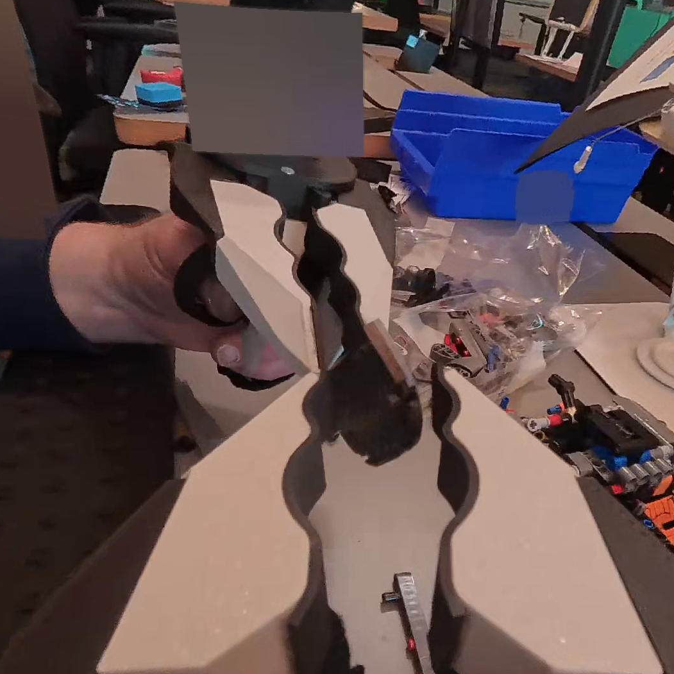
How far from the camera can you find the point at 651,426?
0.933 feet

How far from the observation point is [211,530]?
0.080 m

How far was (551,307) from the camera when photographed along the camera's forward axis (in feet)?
1.440

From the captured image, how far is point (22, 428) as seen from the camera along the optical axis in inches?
11.53

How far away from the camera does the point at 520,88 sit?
428.8cm

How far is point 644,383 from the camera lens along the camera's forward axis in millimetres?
394

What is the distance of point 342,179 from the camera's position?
25.0 cm

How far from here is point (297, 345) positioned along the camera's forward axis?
16.6 centimetres
